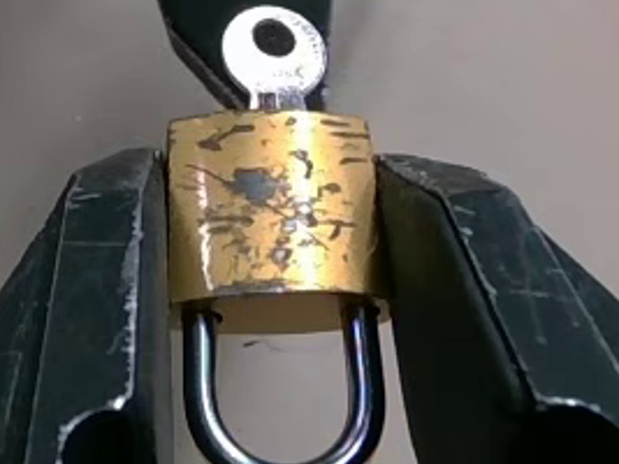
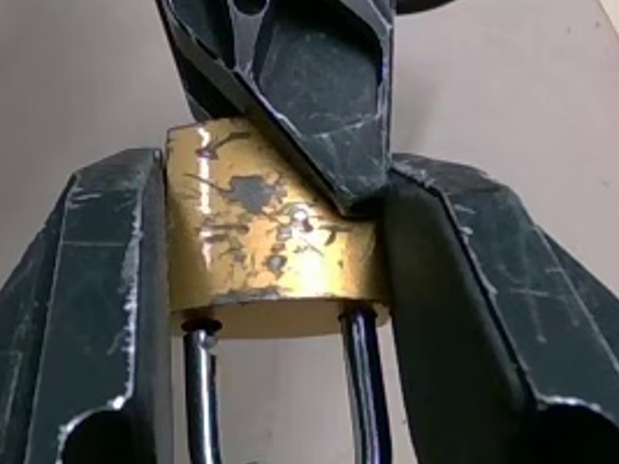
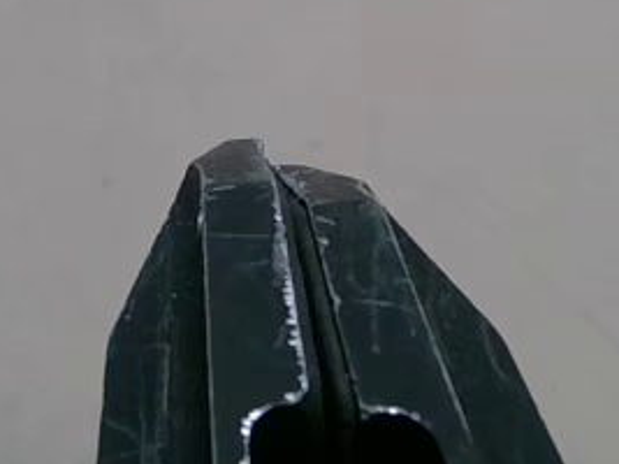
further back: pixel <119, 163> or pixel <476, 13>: Pixel <476, 13>.
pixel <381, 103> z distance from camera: 19 centimeters.
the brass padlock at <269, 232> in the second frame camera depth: 10 centimeters.
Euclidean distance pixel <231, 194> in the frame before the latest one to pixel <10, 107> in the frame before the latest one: 14 centimeters.
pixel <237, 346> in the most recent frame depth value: 7 centimeters.
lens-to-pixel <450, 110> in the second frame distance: 29 centimeters.
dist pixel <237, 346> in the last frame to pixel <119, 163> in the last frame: 10 centimeters.
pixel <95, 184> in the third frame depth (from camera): 16 centimeters.
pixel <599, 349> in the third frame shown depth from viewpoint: 18 centimeters.
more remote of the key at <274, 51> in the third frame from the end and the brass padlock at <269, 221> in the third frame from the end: The key.
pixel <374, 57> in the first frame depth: 27 centimeters.
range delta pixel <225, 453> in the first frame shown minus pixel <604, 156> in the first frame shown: -20 centimeters.
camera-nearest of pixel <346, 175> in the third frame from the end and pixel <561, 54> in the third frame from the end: Pixel <346, 175> in the third frame from the end.
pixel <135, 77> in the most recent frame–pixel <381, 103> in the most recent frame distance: 5 centimeters.
